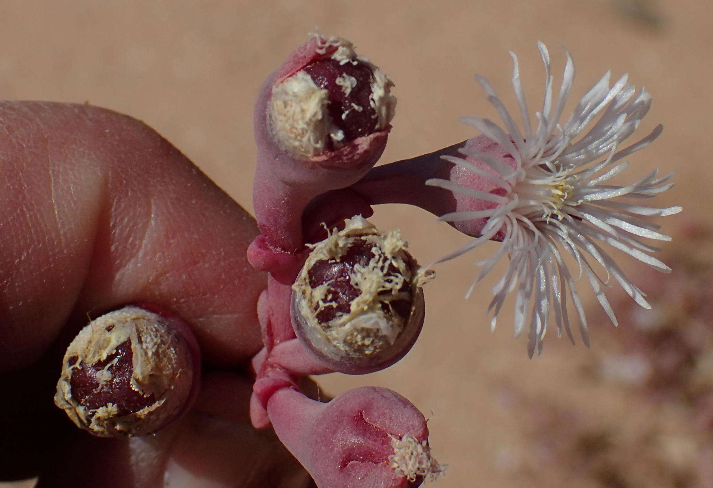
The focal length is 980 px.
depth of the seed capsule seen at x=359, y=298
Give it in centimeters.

about 6.7 cm

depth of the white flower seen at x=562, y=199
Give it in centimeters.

about 7.7 cm

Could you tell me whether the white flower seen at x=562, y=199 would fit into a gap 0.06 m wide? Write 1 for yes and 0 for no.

1

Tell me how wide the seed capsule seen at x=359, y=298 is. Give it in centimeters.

about 1.1 cm

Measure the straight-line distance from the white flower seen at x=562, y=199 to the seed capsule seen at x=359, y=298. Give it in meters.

about 0.020 m

